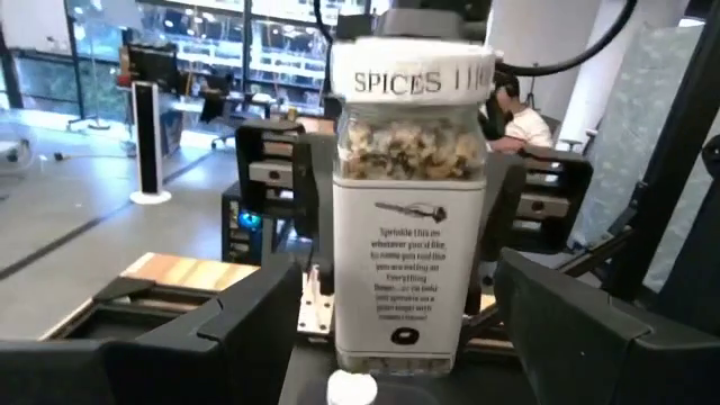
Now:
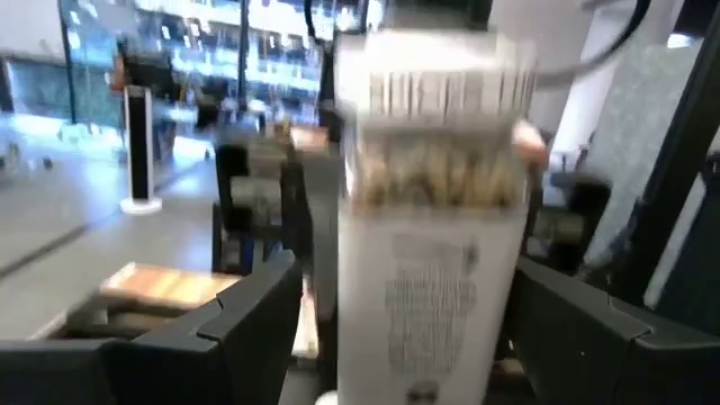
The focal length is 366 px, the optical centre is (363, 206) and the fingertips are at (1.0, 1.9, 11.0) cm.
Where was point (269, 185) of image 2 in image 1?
[282, 169]
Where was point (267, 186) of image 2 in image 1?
[280, 170]
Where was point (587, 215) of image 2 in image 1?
[572, 191]
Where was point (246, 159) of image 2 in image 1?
[261, 143]
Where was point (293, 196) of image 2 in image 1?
[303, 174]
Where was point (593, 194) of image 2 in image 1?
[576, 171]
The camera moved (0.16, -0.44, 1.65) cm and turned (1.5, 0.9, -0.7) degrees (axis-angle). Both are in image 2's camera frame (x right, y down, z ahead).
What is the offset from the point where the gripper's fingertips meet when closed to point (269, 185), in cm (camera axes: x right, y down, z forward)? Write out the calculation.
Same point in image 1: (282, 169)
Lens distortion: small, but the parallax is too slight for a reliable depth
Depth by eye ~ 17.7 cm
Right of the camera = (x - centre x) * depth / focal length = (269 - 363) * 17.7 / 366 = -4.5 cm
Down from the camera = (y - centre y) * depth / focal length = (185 - 206) * 17.7 / 366 = -1.0 cm
From the fingertips = (right, down, depth) - fingertips = (-4.5, -1.0, 17.7) - (1.0, 1.9, 11.0) = (-5.5, -2.9, 6.7) cm
Would closing now pinch that exact spot? no
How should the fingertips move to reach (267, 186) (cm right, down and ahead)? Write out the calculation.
Same point in image 1: (280, 170)
Lens distortion: small
Corrected for the turn = (280, 170) rotated by (-1.5, -0.9, 0.7) degrees = (275, 178)
Shift in x = 275 - 267 = 8 px, too small to triangulate
Depth by eye ~ 17.8 cm
Right of the camera = (x - centre x) * depth / focal length = (267 - 363) * 17.8 / 366 = -4.7 cm
Down from the camera = (y - centre y) * depth / focal length = (186 - 206) * 17.8 / 366 = -1.0 cm
From the fingertips = (right, down, depth) - fingertips = (-4.7, -1.0, 17.8) - (1.0, 1.9, 11.0) = (-5.7, -2.9, 6.8) cm
Would closing now pinch that exact spot? no
